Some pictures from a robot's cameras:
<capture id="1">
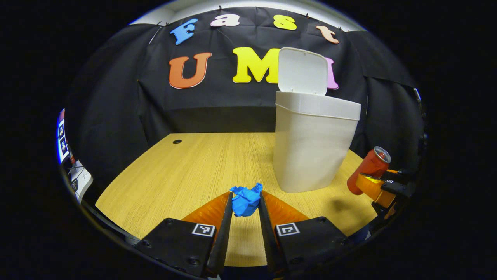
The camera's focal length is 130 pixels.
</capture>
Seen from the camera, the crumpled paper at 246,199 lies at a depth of 125 millimetres.
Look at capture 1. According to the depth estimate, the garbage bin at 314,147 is 244 millimetres from the camera.
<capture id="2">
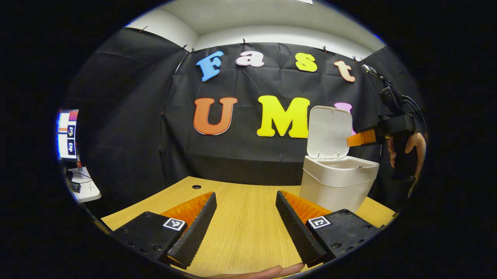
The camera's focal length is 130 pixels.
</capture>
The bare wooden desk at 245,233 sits 296 millimetres from the camera.
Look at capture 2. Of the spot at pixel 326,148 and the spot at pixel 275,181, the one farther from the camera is the spot at pixel 275,181.
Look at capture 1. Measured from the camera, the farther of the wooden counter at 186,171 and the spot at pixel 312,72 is the wooden counter at 186,171.
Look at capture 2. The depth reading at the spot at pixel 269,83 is 743 millimetres.
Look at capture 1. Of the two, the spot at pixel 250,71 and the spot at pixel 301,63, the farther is the spot at pixel 250,71.
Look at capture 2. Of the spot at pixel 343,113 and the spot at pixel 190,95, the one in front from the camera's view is the spot at pixel 343,113.
